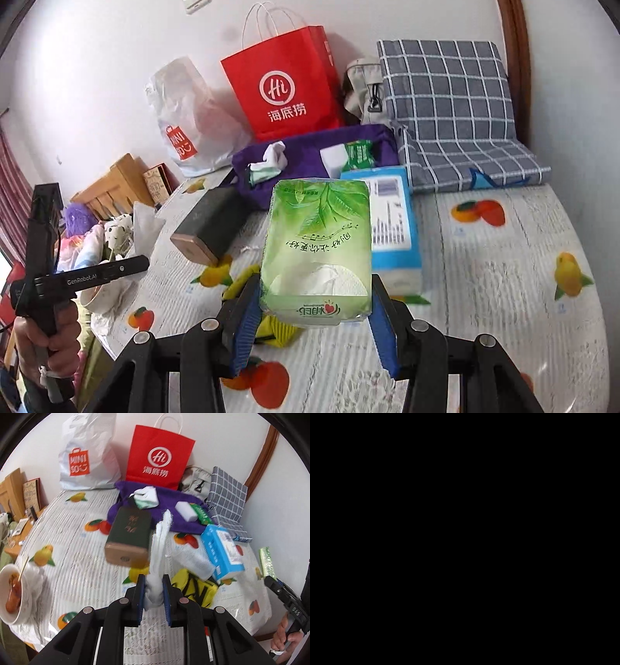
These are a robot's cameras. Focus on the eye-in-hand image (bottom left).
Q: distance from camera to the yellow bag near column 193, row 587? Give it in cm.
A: around 23.0 cm
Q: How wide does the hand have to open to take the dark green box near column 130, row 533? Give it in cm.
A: around 7.5 cm
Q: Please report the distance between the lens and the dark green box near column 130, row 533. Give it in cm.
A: around 21.7 cm
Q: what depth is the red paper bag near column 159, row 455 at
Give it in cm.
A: around 34.3 cm
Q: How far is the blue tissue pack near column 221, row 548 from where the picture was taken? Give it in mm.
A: around 274 mm
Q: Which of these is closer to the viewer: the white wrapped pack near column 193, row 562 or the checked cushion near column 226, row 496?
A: the white wrapped pack
